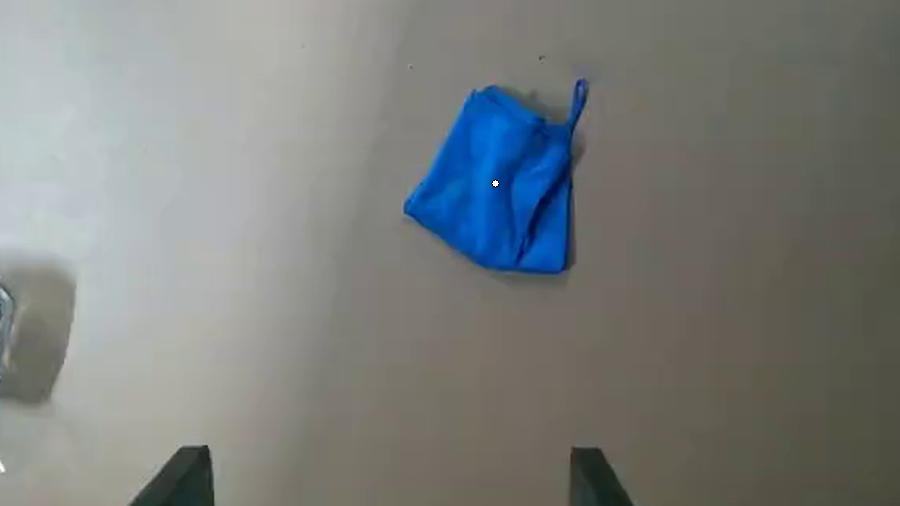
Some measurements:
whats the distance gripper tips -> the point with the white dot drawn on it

Estimated at 432 mm.

